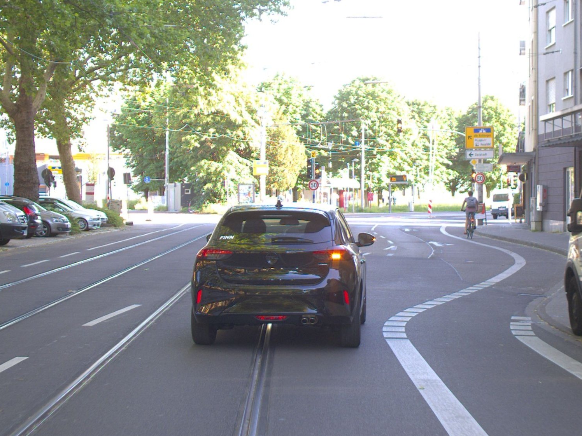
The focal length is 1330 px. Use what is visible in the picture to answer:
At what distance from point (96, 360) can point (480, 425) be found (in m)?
4.48

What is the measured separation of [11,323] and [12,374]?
460cm

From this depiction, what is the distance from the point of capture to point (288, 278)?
1254cm

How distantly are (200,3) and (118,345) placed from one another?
50.5 metres

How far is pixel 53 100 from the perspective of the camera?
5668 cm

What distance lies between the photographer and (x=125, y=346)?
13545 millimetres

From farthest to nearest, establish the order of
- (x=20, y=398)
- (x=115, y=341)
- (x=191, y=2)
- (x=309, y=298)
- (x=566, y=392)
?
(x=191, y=2) > (x=115, y=341) > (x=309, y=298) > (x=566, y=392) > (x=20, y=398)

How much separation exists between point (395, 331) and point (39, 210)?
119 ft

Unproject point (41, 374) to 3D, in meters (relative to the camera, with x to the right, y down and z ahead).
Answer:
(-2.12, 1.32, 11.33)

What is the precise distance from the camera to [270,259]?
1255 centimetres

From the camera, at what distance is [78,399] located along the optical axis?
1016 cm

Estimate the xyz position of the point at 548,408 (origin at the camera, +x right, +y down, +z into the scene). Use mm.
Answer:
(1873, 1380, 9681)

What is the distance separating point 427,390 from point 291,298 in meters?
2.25

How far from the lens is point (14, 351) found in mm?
12959

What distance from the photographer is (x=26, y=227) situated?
41737mm

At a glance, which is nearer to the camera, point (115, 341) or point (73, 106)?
point (115, 341)

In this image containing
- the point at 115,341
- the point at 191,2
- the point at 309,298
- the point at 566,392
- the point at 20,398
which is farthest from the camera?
the point at 191,2

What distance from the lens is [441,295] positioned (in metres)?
20.7

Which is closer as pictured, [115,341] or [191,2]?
[115,341]

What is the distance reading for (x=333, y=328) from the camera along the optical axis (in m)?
12.5

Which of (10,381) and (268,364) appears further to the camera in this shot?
(268,364)

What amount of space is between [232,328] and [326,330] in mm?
1167

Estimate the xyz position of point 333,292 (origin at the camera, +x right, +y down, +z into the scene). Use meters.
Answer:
(0.40, 0.69, 12.47)
